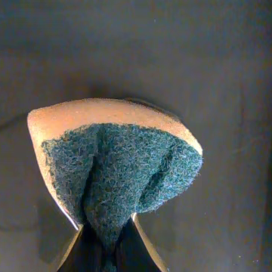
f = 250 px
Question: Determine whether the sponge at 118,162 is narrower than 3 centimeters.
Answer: nope

